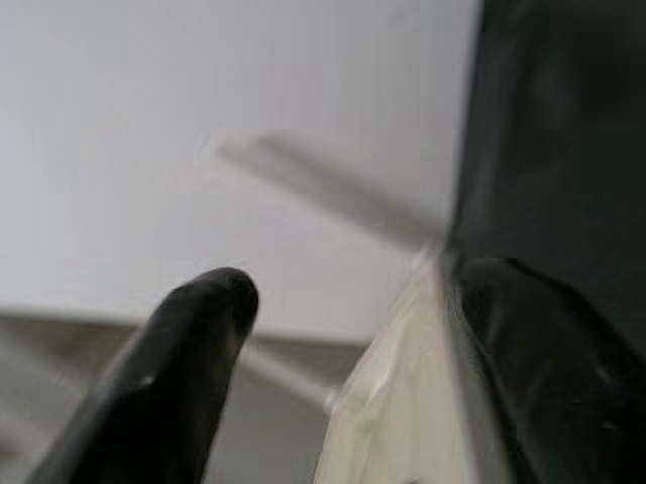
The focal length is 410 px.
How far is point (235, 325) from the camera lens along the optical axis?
0.086 metres

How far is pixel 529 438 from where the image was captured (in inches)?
2.97

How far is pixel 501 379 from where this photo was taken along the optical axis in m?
0.081

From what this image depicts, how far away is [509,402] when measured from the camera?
0.079 metres

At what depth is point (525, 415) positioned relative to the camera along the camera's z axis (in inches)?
2.92

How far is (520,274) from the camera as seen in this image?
0.092 meters
